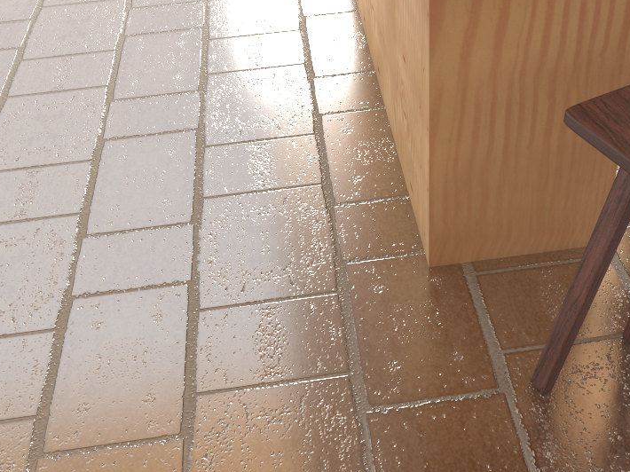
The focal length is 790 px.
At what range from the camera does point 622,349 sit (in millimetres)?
2057

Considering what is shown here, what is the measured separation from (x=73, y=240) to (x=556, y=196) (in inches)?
60.2

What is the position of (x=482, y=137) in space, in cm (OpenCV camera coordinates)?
(44, -26, 205)

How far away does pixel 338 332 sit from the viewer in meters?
2.20

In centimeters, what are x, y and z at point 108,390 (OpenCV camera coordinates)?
(-55, 41, 214)

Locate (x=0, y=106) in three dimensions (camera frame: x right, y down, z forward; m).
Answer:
(-1.26, -0.52, 3.26)

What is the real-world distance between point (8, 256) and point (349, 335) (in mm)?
1155

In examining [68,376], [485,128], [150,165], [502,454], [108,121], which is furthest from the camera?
[108,121]

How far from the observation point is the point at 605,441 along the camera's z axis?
1.86 meters

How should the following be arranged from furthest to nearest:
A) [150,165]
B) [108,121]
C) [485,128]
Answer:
[108,121] > [150,165] > [485,128]

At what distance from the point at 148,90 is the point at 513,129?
68.5 inches

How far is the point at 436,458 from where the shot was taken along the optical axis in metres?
1.88

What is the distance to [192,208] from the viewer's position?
2.67 m

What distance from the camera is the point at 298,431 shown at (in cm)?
198

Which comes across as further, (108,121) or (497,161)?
(108,121)

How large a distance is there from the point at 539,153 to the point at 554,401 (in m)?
0.66

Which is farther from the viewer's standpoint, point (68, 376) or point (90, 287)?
point (90, 287)

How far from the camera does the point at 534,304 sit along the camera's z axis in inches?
86.8

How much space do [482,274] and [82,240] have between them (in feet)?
4.21

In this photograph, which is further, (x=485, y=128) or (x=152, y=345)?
(x=152, y=345)

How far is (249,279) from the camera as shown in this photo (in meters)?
2.39

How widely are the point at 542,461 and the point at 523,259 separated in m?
0.69

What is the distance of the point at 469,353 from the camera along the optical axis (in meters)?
2.10
